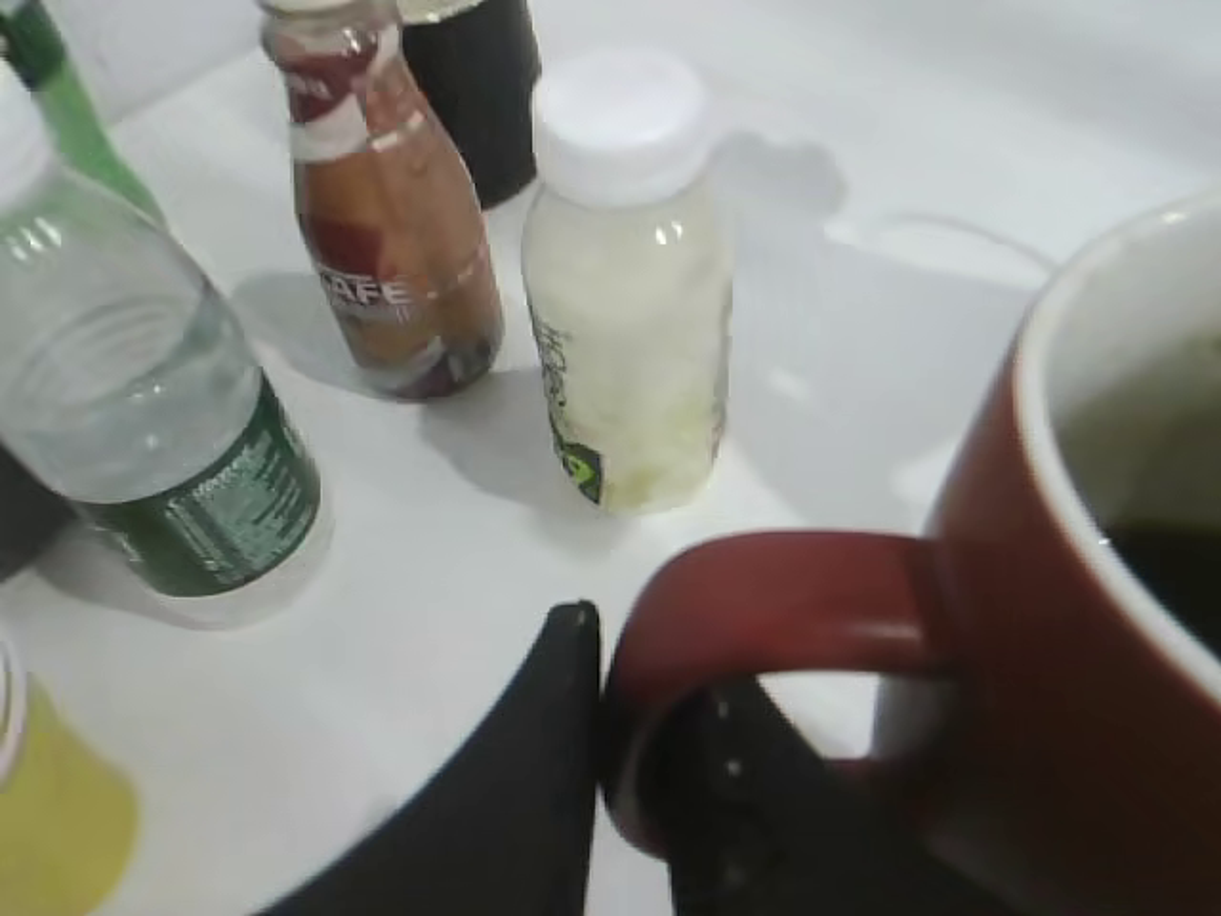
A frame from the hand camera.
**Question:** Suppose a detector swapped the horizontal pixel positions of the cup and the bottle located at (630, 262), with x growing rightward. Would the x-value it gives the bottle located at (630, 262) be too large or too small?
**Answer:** too large

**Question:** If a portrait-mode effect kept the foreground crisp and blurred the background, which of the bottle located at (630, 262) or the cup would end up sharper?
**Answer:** the cup

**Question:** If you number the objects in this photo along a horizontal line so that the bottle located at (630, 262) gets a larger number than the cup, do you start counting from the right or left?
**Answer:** right

